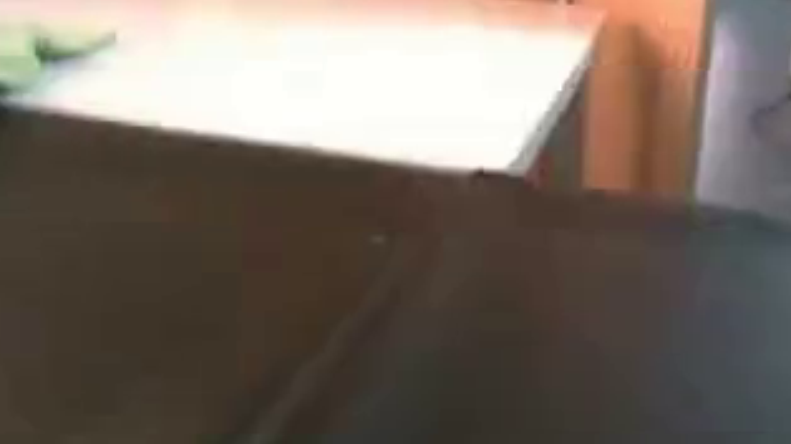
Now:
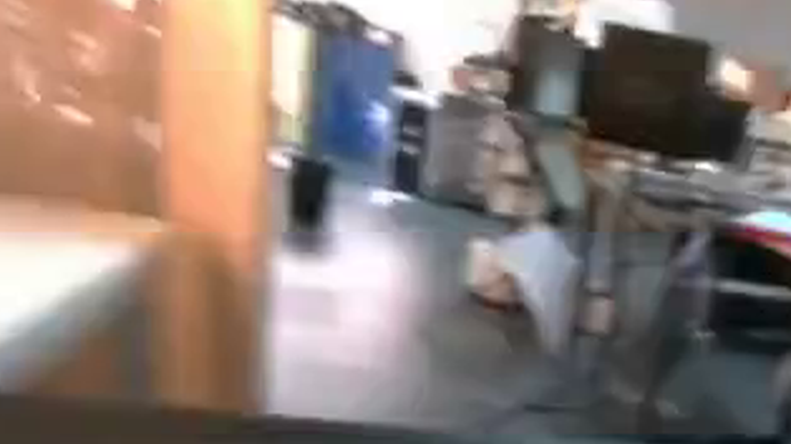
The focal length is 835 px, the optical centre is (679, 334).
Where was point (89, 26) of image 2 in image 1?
out of view
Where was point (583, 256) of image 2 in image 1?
out of view
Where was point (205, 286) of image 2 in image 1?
[631, 74]
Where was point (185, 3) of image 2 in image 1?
out of view
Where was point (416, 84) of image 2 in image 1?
out of view
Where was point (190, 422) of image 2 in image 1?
[729, 222]
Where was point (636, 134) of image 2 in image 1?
out of view
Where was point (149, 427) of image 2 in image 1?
[698, 225]
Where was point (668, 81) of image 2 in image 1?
out of view
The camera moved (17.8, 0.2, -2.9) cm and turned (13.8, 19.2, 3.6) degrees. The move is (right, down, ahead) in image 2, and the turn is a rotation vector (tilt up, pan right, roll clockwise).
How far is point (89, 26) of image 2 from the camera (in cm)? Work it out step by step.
Same point in image 1: out of view, so can't triangulate
Depth by eye ≈ 112.3 cm
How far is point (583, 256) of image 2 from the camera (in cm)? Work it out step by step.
Same point in image 1: out of view, so can't triangulate
Depth by eye ≈ 369.3 cm
